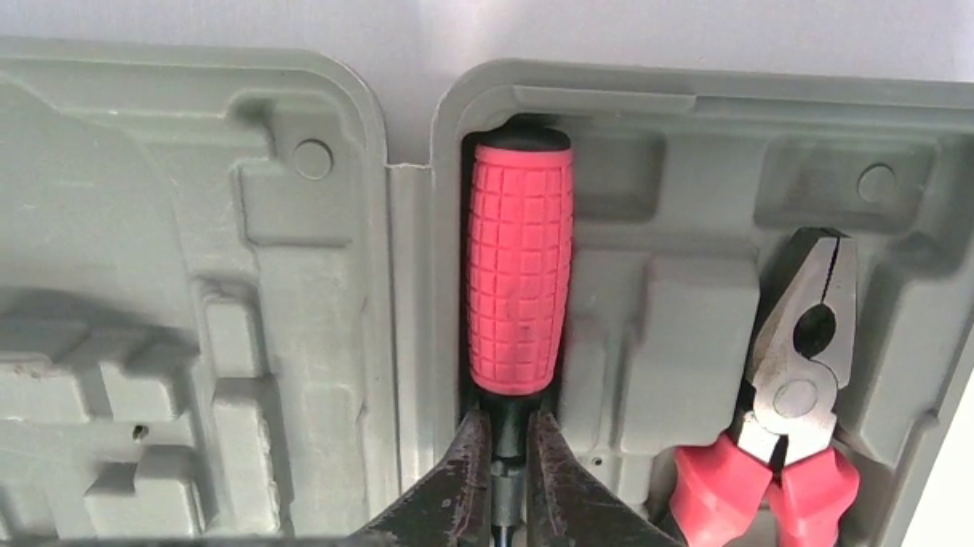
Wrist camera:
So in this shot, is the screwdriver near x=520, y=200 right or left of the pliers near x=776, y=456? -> Left
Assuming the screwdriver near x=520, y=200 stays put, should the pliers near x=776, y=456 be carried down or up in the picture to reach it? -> Up
